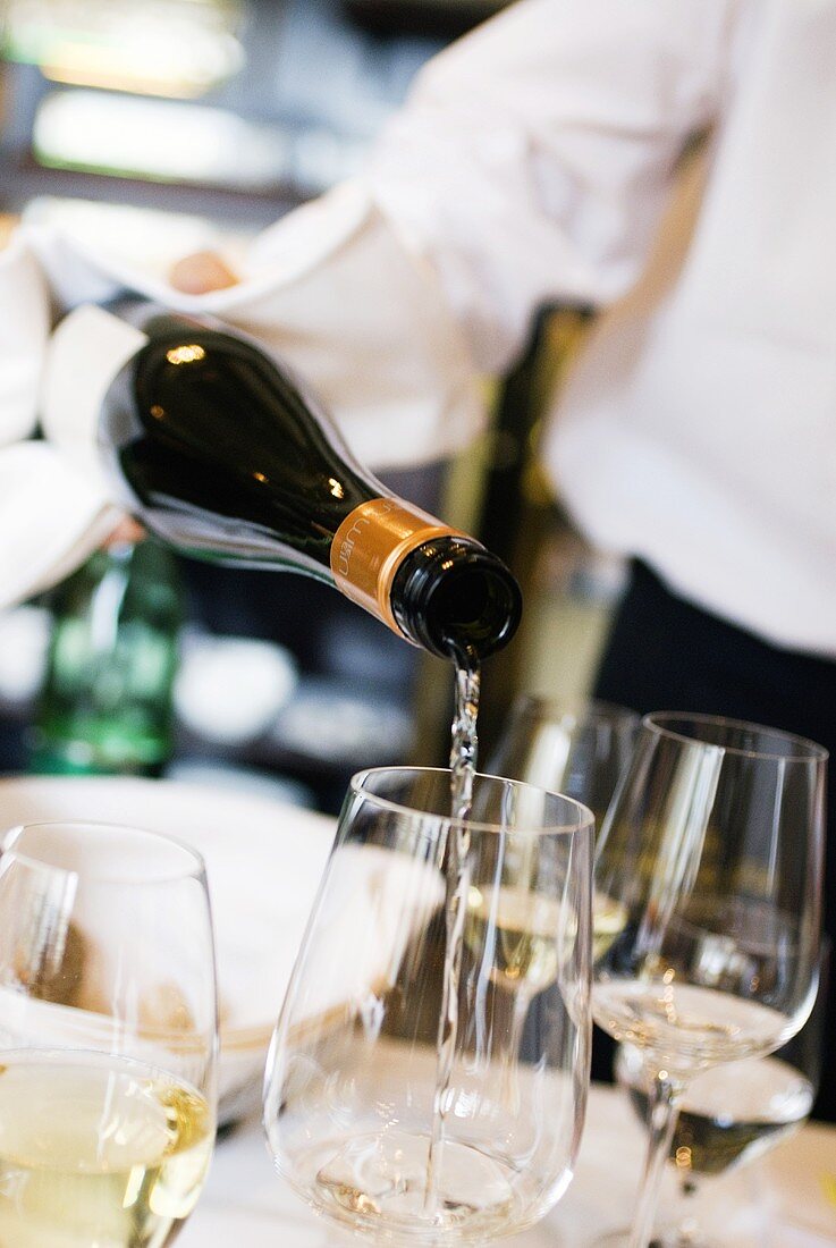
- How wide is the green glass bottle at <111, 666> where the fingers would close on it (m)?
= 0.067
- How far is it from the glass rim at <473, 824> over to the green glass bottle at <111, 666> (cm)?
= 59.7
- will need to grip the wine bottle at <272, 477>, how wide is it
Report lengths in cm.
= 6.6
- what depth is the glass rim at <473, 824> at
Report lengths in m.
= 0.558
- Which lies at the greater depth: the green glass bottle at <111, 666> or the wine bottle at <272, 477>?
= green glass bottle
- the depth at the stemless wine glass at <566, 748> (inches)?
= 30.6
